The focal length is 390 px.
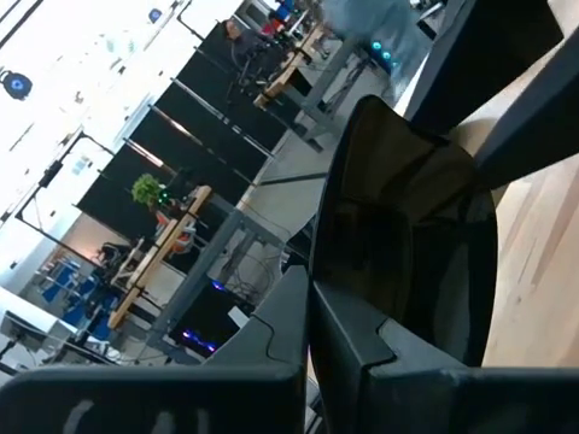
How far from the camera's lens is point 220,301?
2682 millimetres

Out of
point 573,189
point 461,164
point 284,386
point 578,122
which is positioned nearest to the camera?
point 284,386

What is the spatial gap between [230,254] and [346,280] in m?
3.137

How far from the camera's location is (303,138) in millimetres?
3770

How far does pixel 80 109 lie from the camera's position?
376.0 cm

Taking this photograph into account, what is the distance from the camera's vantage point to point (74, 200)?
3854 millimetres

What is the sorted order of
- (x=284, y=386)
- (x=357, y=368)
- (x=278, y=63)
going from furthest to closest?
(x=278, y=63)
(x=357, y=368)
(x=284, y=386)

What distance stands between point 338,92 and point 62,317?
359.2 cm

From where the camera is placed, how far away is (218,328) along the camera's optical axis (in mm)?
2708

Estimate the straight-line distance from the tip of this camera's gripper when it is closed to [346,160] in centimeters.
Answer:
3.9

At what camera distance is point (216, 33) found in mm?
3706

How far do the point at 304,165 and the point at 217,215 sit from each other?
1.220 meters

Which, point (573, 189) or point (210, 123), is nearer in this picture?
point (573, 189)

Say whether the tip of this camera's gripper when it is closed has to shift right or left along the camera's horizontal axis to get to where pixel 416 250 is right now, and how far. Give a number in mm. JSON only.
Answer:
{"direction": "right", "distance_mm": 38}

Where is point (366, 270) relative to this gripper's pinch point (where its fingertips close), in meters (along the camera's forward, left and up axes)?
(0.015, -0.017, 0.003)

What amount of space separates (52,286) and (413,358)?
4.694 m

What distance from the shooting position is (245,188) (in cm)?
409.5

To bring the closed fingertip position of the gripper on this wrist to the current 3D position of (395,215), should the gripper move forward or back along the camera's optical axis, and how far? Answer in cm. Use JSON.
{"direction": "forward", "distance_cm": 2.1}

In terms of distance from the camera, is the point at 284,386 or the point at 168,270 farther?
the point at 168,270

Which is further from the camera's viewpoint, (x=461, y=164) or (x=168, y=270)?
(x=168, y=270)

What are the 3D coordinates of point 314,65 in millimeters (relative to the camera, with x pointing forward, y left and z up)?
(3412, -211, 1317)

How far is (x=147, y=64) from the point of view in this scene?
3813 millimetres

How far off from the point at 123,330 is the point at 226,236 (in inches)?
41.72

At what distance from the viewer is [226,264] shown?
124.46 inches

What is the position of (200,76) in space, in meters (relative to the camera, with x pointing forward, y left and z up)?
(3.832, 0.878, 1.386)

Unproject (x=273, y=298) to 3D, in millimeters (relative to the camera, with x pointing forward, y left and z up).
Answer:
(84, 4, -17)

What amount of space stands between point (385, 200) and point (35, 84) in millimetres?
4492
